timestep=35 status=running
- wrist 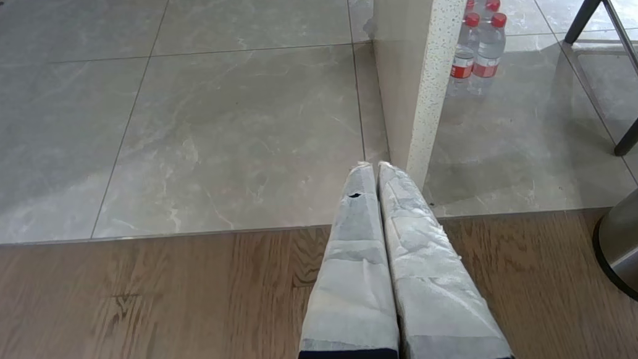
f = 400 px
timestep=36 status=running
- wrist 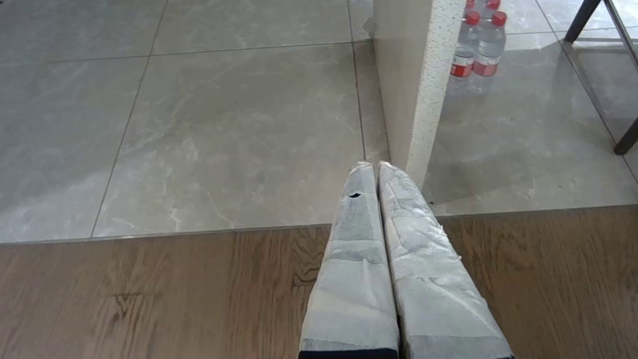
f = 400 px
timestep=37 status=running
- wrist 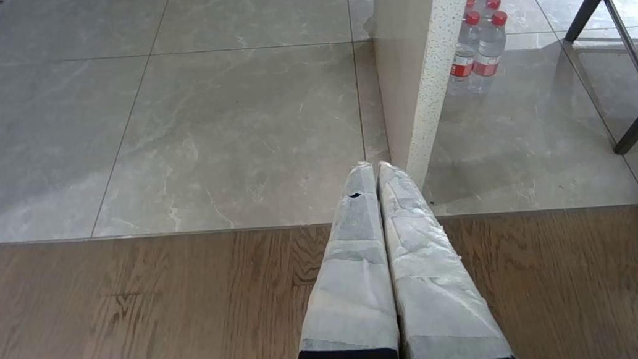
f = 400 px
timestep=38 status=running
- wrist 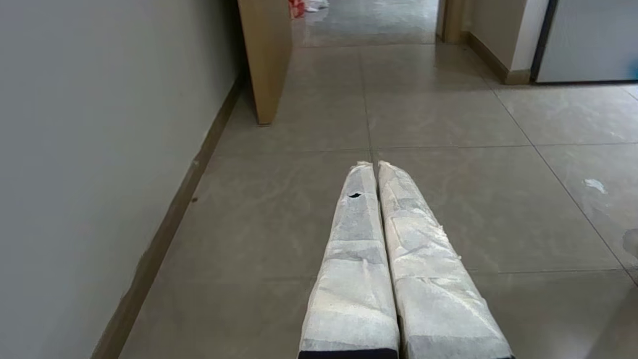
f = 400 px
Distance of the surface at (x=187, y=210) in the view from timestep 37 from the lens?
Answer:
91.5cm
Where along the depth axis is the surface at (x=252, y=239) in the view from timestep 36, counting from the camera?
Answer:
86.0cm
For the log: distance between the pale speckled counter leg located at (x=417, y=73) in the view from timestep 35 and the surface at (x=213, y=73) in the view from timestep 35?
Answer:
76.1cm
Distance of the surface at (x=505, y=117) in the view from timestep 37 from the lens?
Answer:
101.4cm
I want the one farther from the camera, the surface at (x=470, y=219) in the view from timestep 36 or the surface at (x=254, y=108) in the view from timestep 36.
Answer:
The surface at (x=254, y=108) in the view from timestep 36
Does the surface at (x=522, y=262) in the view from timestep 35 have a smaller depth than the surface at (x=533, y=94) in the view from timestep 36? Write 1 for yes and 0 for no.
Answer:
1
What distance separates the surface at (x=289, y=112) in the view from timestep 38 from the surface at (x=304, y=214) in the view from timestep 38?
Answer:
70.6cm
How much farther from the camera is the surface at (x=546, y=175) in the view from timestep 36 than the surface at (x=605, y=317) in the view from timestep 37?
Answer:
18.8cm
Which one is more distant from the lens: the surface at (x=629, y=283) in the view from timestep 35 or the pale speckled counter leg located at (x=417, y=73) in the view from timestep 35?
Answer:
The surface at (x=629, y=283) in the view from timestep 35
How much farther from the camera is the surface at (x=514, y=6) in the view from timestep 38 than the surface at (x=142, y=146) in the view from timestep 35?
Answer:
78.4cm
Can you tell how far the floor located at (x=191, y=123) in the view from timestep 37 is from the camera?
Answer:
107.3cm
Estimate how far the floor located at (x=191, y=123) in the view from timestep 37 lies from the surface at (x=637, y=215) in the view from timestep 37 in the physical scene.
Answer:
107.5cm
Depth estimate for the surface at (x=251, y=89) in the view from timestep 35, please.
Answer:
113.8cm
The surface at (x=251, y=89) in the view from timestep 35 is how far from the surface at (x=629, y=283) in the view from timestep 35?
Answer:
98.6cm
